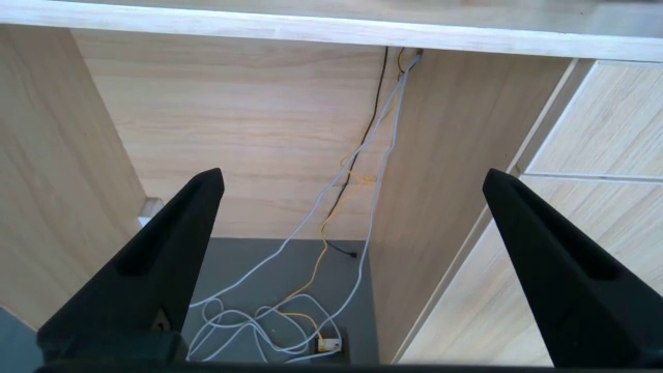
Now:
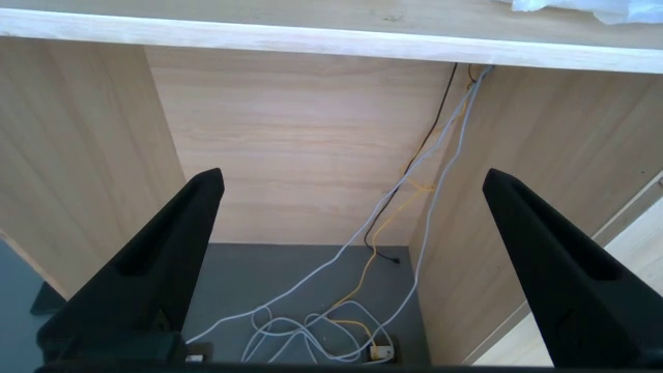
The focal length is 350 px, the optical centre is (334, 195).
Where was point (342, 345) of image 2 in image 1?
[290, 337]
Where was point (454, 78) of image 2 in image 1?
[386, 69]
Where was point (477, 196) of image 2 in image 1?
[410, 188]
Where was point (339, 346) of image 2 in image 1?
[287, 338]
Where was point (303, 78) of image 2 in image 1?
[236, 70]
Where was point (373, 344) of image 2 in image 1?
[319, 336]
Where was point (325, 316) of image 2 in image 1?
[276, 309]
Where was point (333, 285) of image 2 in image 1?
[287, 278]
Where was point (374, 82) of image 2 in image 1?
[308, 74]
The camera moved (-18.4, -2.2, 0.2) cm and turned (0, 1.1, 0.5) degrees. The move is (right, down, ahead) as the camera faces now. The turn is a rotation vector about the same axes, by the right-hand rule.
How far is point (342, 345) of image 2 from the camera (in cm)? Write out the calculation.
Match in image 1: (290, 337)
Lens distortion: small
Corrected for the turn = (290, 337) rotated by (0, -1.1, -0.5) degrees = (284, 338)
Parallax in x = 284 − 342 = -58 px
Pixels from centre = 284 − 334 = -50 px
Depth = (focal length × move right − pixels from centre × move ahead) ÷ parallax = (350 × (-18.4) − (-50) × 0.2) ÷ (-58) = (-6440 − (-10)) ÷ (-58) = -6430 ÷ (-58) = 110.9 cm
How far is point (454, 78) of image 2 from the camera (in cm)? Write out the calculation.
Match in image 1: (386, 69)
Lens distortion: small
Corrected for the turn = (386, 69) rotated by (0, -1.1, -0.5) degrees = (378, 69)
Parallax in x = 378 − 454 = -76 px
Pixels from centre = 378 − 334 = 44 px
Depth = (focal length × move right − pixels from centre × move ahead) ÷ parallax = (350 × (-18.4) − 44 × 0.2) ÷ (-76) = (-6440 − 8.8) ÷ (-76) = -6448.8 ÷ (-76) = 84.9 cm
